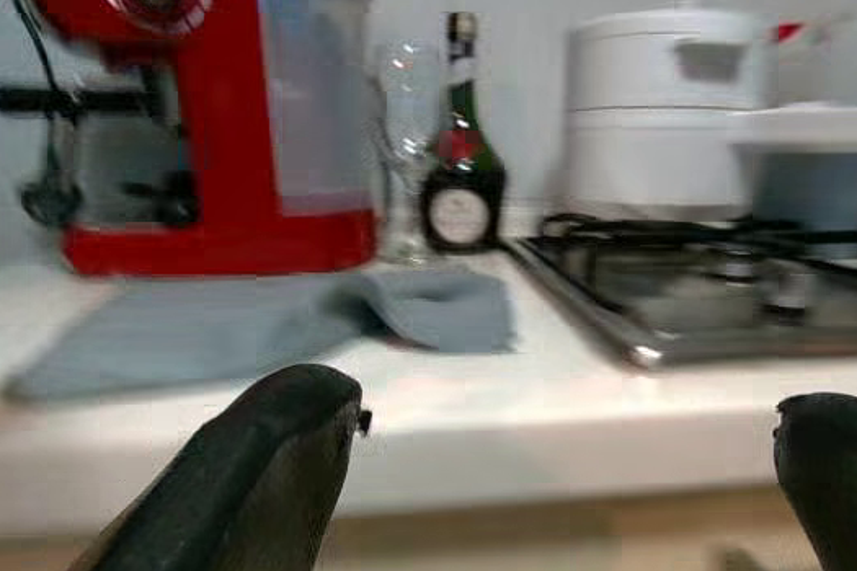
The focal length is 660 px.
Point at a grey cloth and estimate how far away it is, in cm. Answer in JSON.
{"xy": [273, 327], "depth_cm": 35.9}
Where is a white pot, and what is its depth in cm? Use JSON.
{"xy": [673, 108], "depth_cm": 54.6}
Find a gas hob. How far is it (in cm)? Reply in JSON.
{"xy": [764, 304], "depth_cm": 35.0}
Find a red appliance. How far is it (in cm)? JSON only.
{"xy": [209, 108], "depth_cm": 52.1}
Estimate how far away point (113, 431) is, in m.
0.24
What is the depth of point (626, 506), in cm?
28.2
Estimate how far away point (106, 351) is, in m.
0.31
